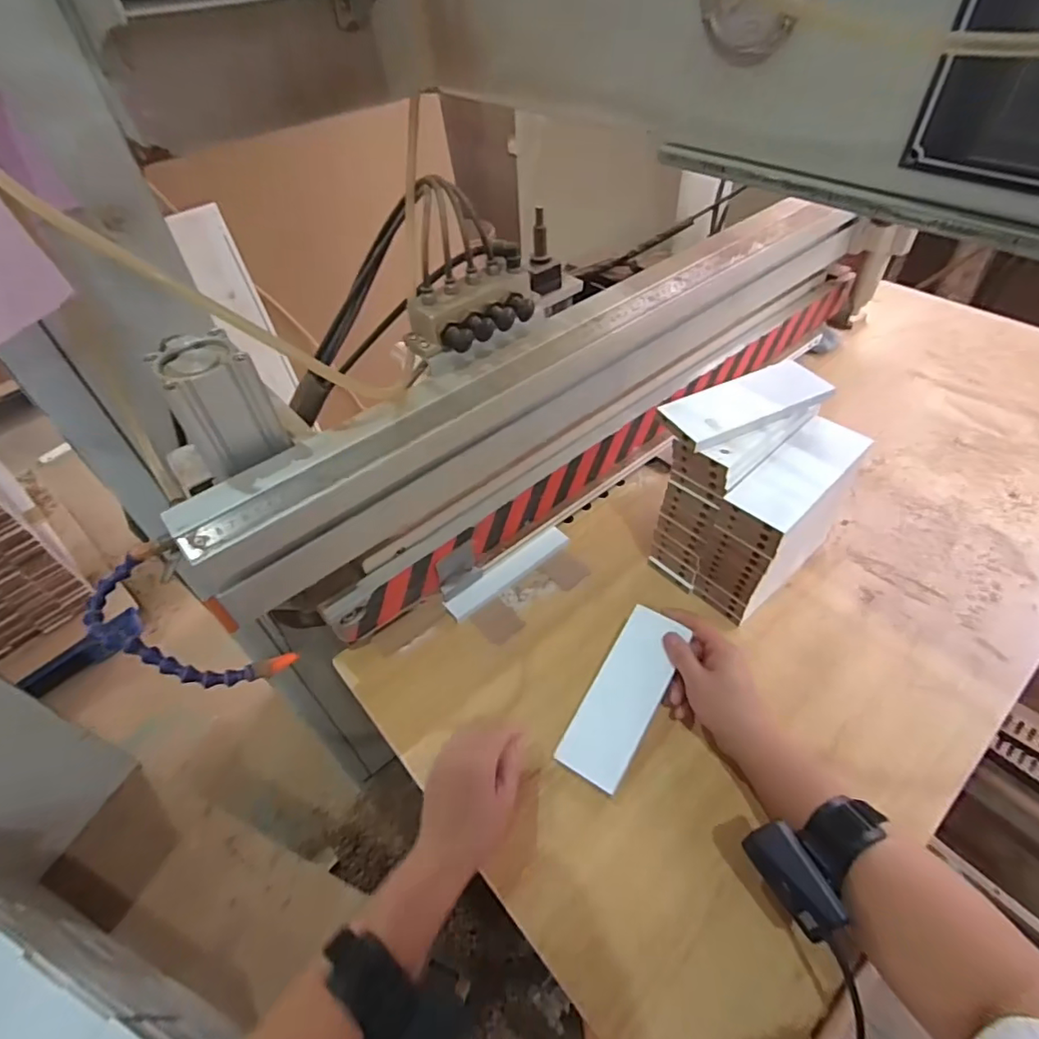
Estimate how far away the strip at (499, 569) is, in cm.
66.2
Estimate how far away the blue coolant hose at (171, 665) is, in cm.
50.7
